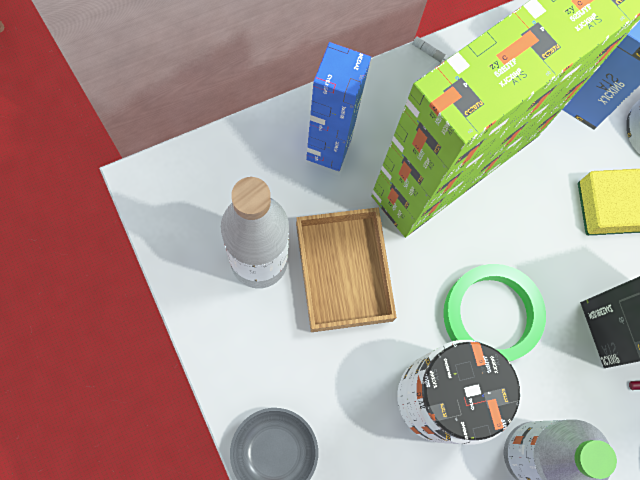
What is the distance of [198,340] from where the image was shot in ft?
2.608

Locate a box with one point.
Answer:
(493, 101)

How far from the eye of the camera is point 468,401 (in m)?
0.656

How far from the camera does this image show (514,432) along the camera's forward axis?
2.539ft

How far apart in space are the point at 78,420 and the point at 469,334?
1.141 meters

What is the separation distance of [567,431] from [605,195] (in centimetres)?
27.1

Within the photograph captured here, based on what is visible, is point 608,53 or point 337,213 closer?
point 608,53

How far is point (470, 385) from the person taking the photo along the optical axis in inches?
25.95

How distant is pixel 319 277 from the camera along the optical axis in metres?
0.814

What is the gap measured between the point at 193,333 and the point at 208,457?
96.1cm

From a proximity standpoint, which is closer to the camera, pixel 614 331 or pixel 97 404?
pixel 614 331

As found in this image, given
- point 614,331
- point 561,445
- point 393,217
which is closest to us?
point 561,445

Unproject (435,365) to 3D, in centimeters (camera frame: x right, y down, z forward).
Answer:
(9.8, 10.7, 66.2)

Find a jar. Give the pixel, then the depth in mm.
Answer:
(459, 393), 657 mm

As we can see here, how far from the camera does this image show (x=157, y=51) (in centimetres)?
132.8

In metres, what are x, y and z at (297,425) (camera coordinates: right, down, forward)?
(-0.022, 0.183, 0.768)

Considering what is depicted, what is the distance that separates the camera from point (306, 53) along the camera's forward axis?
1.590m

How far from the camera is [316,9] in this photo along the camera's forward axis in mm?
1437

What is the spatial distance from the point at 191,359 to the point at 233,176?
7.87 inches
